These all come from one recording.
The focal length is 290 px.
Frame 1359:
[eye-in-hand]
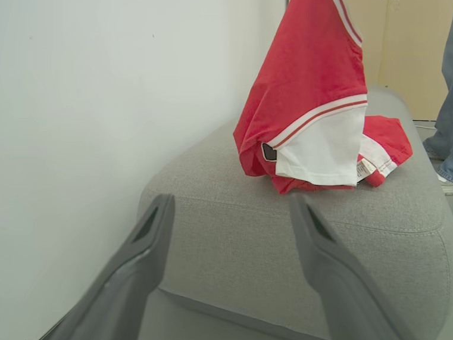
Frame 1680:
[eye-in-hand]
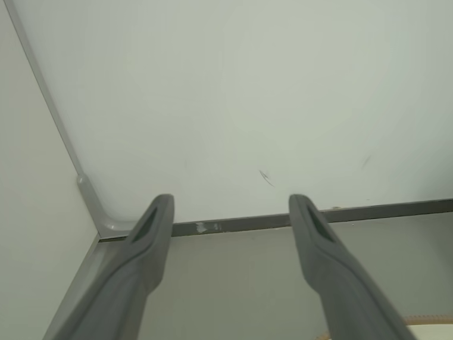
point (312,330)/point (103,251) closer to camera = Point (312,330).
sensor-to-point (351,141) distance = 74.6 cm.
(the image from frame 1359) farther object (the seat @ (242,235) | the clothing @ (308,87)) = The seat.
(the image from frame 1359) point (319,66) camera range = 38.2 cm.
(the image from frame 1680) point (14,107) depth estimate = 63.2 cm.
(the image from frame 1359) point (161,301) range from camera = 75.3 cm.
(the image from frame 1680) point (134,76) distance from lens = 70.8 cm.
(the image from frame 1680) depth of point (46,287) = 64.0 cm.
